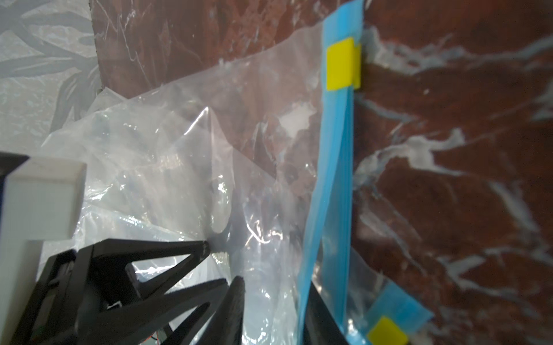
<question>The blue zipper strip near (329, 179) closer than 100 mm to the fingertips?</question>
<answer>yes</answer>
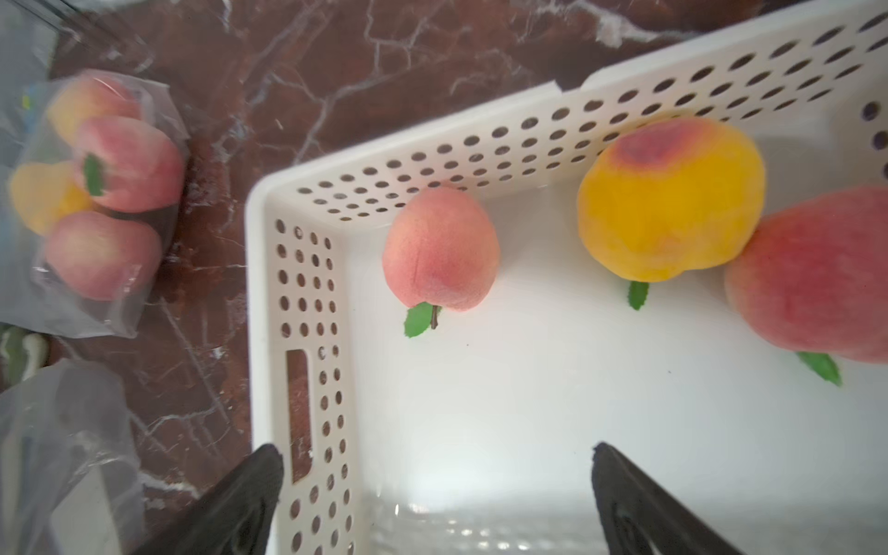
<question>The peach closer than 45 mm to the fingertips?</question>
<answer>no</answer>
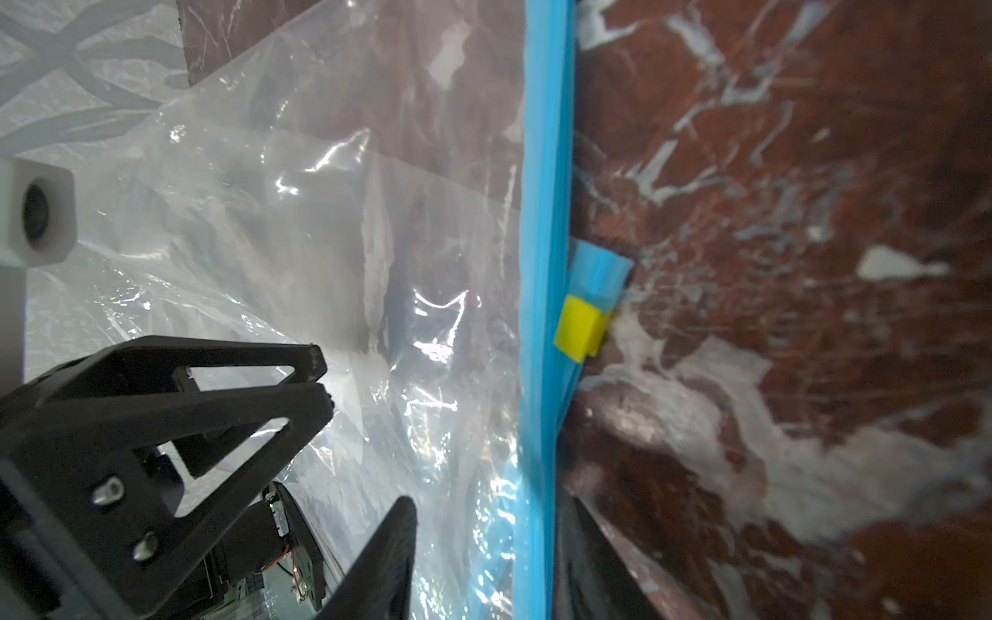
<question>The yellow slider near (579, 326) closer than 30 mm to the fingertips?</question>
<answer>no</answer>
